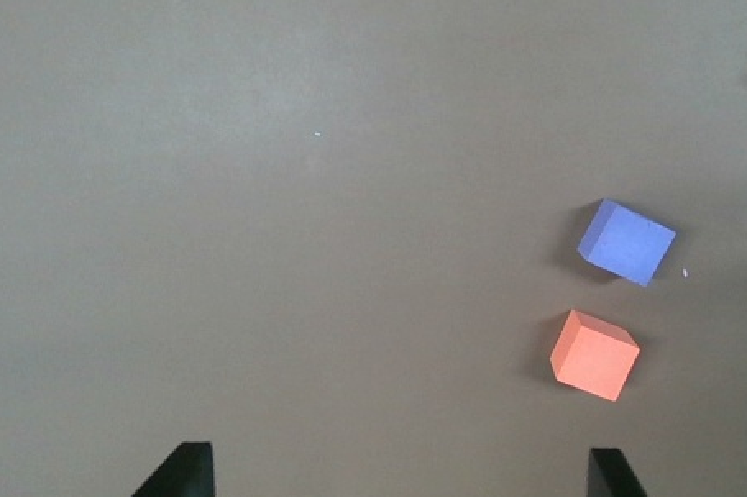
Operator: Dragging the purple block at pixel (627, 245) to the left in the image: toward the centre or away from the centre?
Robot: Toward the centre
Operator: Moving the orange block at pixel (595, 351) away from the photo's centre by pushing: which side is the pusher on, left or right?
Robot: Left
